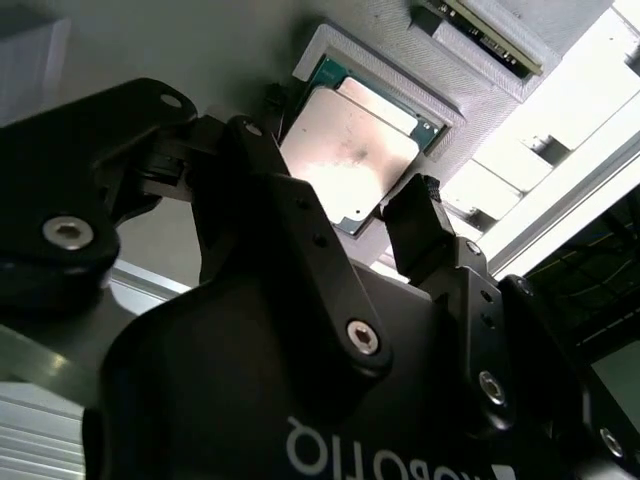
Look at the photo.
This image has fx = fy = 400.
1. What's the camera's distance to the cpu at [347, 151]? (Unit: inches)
5.4
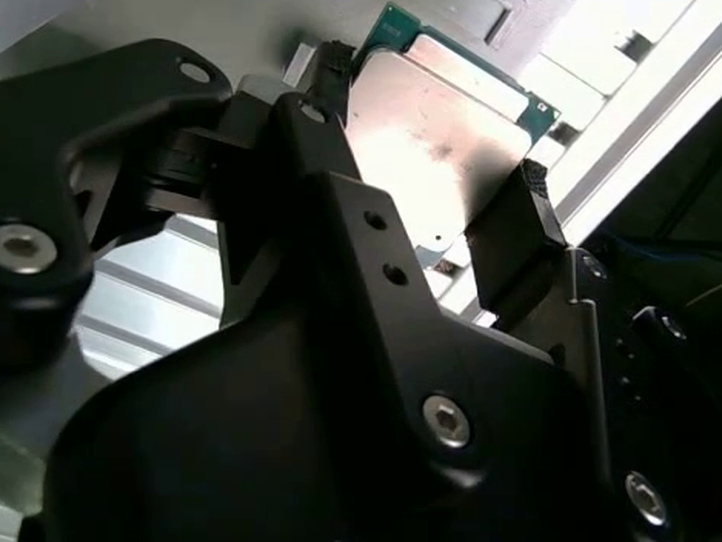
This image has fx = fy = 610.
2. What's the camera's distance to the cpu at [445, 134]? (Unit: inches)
5.9
